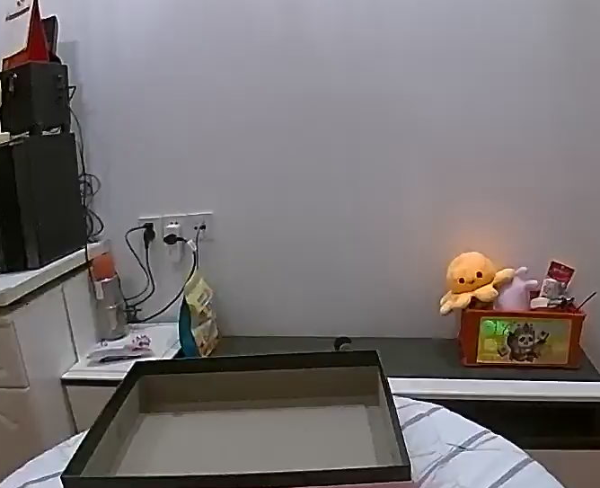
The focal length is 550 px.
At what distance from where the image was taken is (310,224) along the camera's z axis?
1.61 m

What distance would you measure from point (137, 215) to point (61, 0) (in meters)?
0.81

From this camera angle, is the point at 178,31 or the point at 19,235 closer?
the point at 19,235

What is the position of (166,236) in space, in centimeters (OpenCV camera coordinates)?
(-40.6, -3.3, 167.3)

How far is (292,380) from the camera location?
1.959 feet

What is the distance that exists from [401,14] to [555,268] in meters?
0.84

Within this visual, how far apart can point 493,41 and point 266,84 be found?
644 millimetres

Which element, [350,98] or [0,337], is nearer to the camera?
[0,337]

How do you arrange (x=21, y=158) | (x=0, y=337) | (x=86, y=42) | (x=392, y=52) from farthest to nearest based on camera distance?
1. (x=86, y=42)
2. (x=392, y=52)
3. (x=21, y=158)
4. (x=0, y=337)

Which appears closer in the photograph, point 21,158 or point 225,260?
point 21,158

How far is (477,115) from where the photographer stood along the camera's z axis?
58.10 inches

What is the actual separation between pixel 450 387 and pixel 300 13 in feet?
3.63

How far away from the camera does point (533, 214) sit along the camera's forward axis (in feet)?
4.90

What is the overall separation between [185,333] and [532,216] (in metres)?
1.04

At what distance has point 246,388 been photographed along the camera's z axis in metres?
0.60

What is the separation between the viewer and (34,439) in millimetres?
1301

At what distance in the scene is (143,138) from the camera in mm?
1651

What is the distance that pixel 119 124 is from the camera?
1.66 meters

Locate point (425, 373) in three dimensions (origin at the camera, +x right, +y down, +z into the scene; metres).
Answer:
(0.319, 0.324, 1.357)

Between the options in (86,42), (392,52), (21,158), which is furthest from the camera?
(86,42)

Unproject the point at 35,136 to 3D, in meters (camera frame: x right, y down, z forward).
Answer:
(-0.731, -0.337, 1.415)

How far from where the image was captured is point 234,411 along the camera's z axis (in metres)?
0.58

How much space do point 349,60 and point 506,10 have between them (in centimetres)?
46.6
